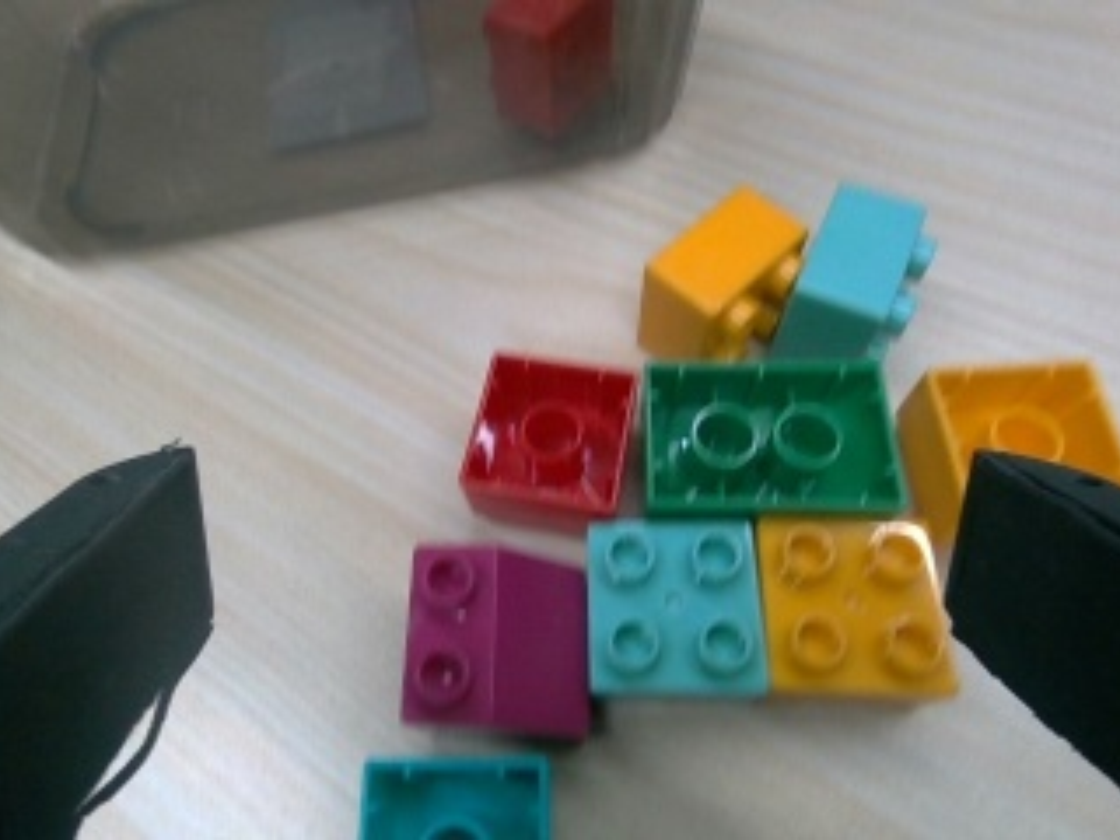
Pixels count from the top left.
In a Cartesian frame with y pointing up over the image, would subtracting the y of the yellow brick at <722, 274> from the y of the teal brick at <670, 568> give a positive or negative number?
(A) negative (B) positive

(A) negative

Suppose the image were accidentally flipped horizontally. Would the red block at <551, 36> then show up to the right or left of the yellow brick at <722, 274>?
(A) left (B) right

(B) right

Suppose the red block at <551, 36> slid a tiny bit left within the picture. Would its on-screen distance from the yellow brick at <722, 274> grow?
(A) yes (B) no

(A) yes

